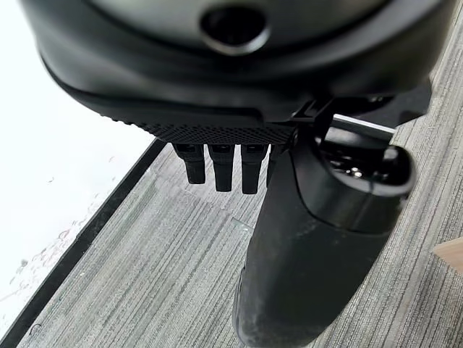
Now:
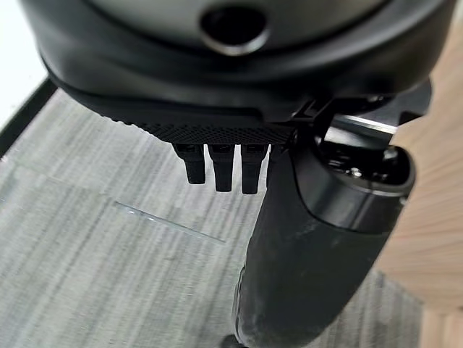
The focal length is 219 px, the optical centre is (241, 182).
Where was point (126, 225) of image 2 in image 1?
[241, 241]
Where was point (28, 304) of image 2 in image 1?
[157, 300]
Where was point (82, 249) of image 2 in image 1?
[203, 257]
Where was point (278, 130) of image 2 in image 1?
on the gripper
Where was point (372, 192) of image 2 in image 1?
on the gripper
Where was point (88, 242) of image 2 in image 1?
[208, 252]
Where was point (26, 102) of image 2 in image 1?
hidden
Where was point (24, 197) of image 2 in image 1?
[162, 204]
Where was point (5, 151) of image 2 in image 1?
[150, 163]
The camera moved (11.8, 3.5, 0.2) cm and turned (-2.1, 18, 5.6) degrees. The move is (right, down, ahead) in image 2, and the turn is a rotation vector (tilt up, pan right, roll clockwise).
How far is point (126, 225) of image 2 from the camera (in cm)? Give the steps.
In image 1: (241, 241)
Lens distortion: small
Without the rotation = (241, 241) rotated by (2.1, -18, -5.6) degrees = (176, 238)
Parallax in x = 176 - 126 = 50 px
Pixels from centre = 176 - 241 = -65 px
Depth = (focal length × move right - pixels from centre × move ahead) / parallax = (219 × 11.8 - (-65) × 0.2) / 50 = (2584.2 - (-13)) / 50 = 2597.2 / 50 = 51.9 cm
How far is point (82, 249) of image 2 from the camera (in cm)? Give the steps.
In image 1: (203, 257)
Lens distortion: small
Without the rotation = (203, 257) rotated by (2.1, -18, -5.6) degrees = (135, 263)
Parallax in x = 135 - 82 = 53 px
Pixels from centre = 135 - 241 = -106 px
Depth = (focal length × move right - pixels from centre × move ahead) / parallax = (219 × 11.8 - (-106) × 0.2) / 53 = (2584.2 - (-21.2)) / 53 = 2605.4 / 53 = 49.2 cm
